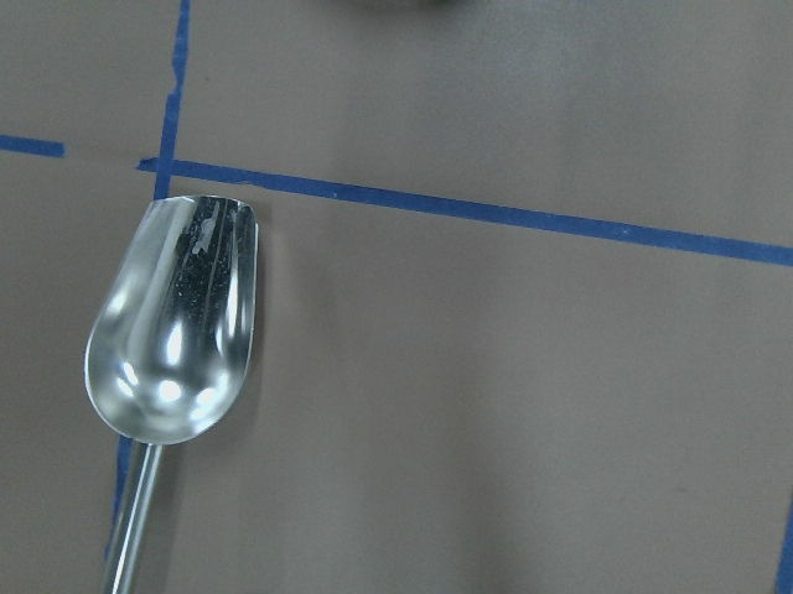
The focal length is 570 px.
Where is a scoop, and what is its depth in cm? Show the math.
Position in the image: (169, 343)
Opposite edges: (85, 379), (229, 408)
Apparent size = √((229 - 85)² + (408 - 379)²) = 147 px
Physical size ≈ 8.4 cm
Distance = focal length × physical size / apparent size = 570 × 8.4 / 147 = 32.6 cm
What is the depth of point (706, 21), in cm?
31.6
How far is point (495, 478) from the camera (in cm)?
34.3
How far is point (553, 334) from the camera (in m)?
0.335
